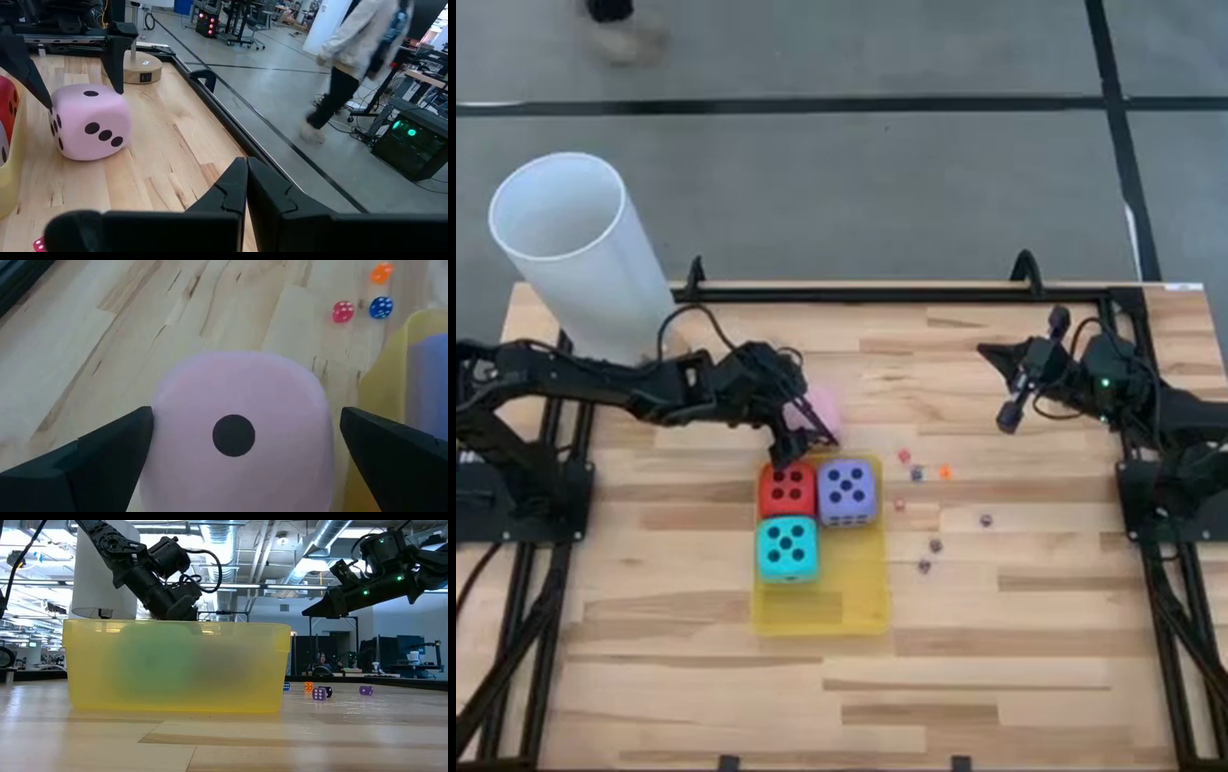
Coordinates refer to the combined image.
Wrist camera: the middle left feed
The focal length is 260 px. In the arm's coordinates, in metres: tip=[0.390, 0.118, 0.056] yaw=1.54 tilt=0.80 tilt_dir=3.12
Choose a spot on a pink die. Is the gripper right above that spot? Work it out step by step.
Pink die: at (238, 434)
Going straight down, the gripper lands at: (250, 417)
Offset right in the picture ~ -0.006 m
Offset up in the picture ~ -0.010 m
Picture right, in the arm's axes = (cos(yaw), sin(yaw)) = (cos(1.54), sin(1.54)) = (0.031, 1.000)
Picture up, in the arm's axes = (-sin(yaw), cos(yaw)) = (-1.000, 0.031)
Move = offset right * picture right + offset up * picture up = -0.006 * (0.031, 1.000) + (-0.010) * (-1.000, 0.031) = (0.010, -0.006) m
Target = tip + move = (0.390, 0.118) + (0.010, -0.006) = (0.400, 0.112) m
Distance to move = sqrt(0.010**2 + (-0.006)**2) = 0.012 m
Lined up (within 0.02 m)? 0.012 < 0.02, so yes
